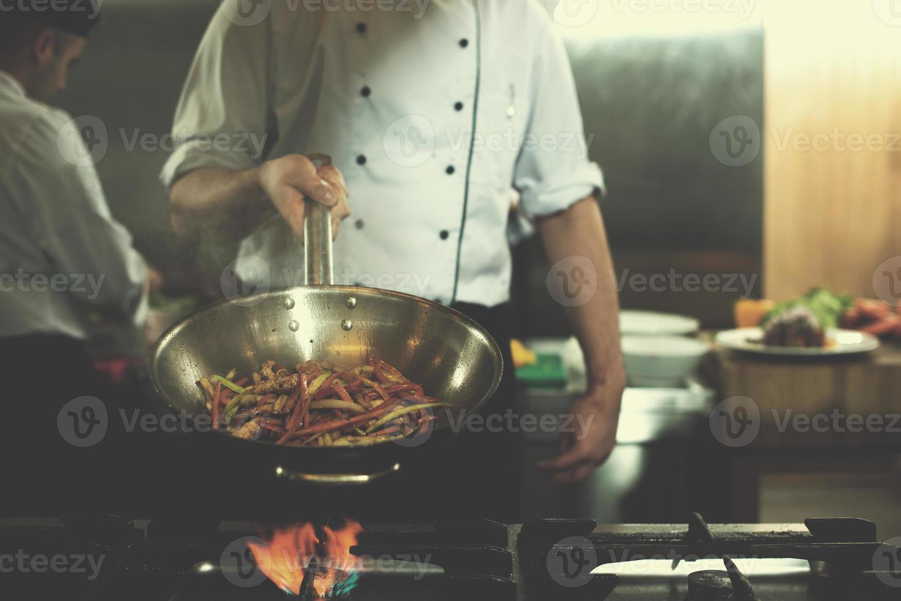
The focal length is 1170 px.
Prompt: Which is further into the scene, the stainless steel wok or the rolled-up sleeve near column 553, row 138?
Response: The rolled-up sleeve.

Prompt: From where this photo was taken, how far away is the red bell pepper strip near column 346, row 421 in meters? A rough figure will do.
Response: About 1.2 metres.

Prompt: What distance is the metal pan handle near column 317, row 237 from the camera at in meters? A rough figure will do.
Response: About 1.2 metres.

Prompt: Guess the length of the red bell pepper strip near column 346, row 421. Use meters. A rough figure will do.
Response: About 0.1 metres.

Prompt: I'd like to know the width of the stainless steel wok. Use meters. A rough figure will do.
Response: About 0.4 metres.

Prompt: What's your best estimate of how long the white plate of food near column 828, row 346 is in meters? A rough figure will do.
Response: About 0.3 metres.

